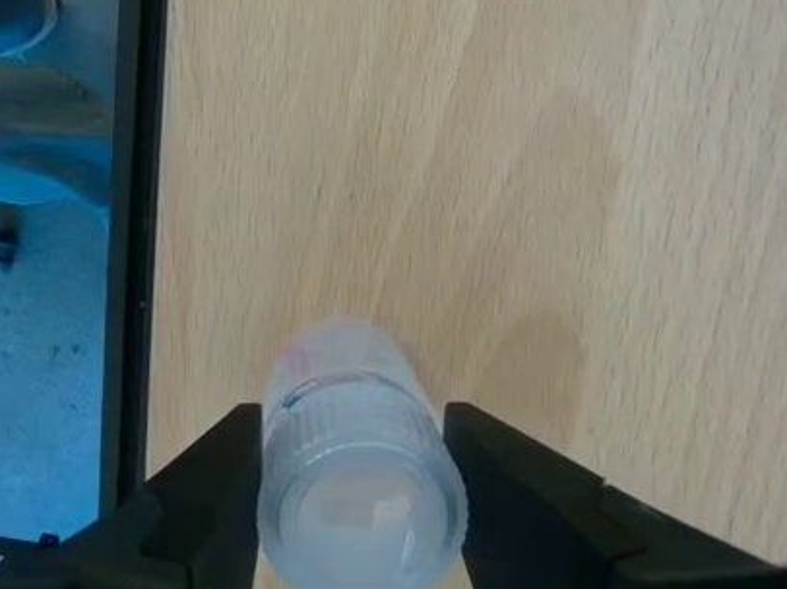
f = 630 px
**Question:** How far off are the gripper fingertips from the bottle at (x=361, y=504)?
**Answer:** 0.023 metres

